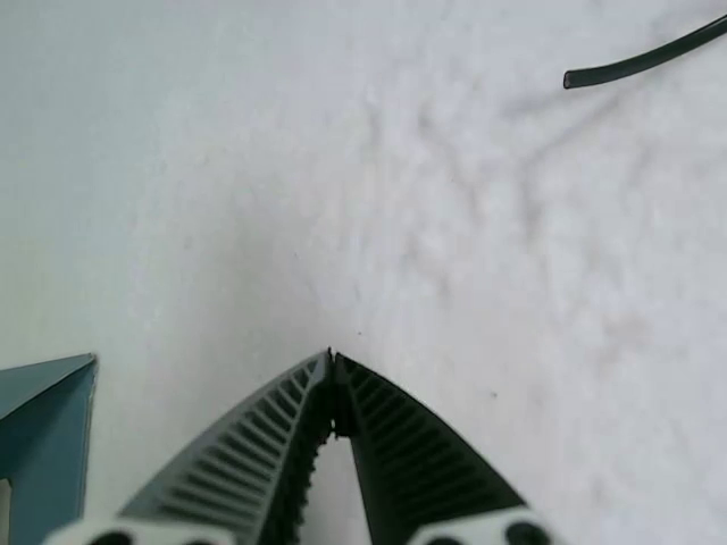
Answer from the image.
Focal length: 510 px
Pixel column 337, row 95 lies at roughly 21.5 centimeters from the camera.
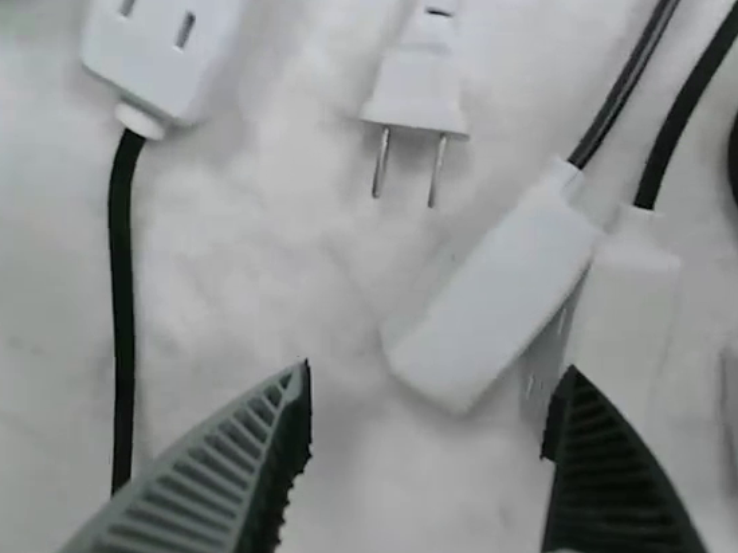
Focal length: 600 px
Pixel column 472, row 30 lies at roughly 13.3 centimeters from the camera.
